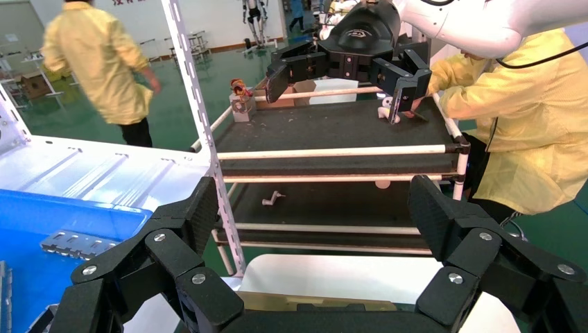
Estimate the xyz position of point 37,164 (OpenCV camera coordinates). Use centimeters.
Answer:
(-57.1, -1.4, 66.2)

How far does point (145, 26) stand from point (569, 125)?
6475mm

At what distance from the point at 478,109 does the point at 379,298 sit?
0.646 meters

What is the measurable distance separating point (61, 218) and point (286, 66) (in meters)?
0.435

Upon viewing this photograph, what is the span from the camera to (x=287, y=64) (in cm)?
28.9

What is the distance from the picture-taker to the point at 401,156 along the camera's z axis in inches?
45.01

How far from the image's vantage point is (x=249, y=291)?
694 mm

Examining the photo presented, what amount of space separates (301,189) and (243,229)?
0.415 m

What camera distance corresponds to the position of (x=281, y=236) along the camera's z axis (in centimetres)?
145.9

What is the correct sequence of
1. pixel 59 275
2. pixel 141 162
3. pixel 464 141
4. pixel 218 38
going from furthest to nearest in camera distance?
pixel 218 38 → pixel 464 141 → pixel 141 162 → pixel 59 275

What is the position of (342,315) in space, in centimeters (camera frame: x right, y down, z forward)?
(1.2, 3.5, 7.2)

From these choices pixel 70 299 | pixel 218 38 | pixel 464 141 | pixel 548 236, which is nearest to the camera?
pixel 70 299

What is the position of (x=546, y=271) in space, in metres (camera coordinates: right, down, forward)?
(0.076, 0.031, 0.090)

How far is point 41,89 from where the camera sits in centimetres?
538.5

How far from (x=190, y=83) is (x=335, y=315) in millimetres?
573

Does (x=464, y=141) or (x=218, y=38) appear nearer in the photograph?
(x=464, y=141)

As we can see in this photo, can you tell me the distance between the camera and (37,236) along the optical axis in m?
0.490

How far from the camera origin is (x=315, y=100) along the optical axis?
1899mm

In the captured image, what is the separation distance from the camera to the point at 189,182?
61.4 centimetres

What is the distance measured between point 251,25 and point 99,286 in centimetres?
652.2

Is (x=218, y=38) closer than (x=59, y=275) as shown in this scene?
No

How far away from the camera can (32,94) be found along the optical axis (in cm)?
525.3

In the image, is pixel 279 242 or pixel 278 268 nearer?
pixel 278 268
